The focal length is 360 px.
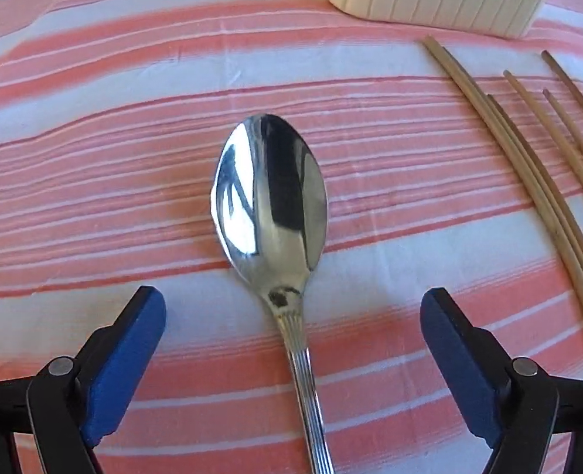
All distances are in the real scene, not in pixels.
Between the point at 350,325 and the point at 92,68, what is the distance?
178mm

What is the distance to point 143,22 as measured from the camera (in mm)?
172

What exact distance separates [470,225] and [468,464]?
0.097m

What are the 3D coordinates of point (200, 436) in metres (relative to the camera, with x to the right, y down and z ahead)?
(-0.030, 0.067, 0.105)

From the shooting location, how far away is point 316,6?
0.607 ft

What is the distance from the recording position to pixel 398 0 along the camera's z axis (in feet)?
0.559

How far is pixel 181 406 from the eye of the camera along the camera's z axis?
108mm

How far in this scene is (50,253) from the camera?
0.403 feet

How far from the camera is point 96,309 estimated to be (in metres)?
0.117

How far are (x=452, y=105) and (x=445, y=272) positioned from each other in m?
0.089

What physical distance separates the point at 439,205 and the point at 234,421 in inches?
4.46

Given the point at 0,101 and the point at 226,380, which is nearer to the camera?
the point at 226,380

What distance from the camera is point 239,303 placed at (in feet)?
0.402

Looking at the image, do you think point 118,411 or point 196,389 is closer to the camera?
point 118,411

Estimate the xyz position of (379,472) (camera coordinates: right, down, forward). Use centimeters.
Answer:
(3.0, 8.2, 10.2)

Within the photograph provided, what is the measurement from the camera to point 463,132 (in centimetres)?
15.7

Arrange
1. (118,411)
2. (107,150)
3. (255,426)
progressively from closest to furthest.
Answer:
(118,411), (255,426), (107,150)

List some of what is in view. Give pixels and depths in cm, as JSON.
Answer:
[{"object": "shiny metal spoon", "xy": [276, 217], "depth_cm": 11.9}]
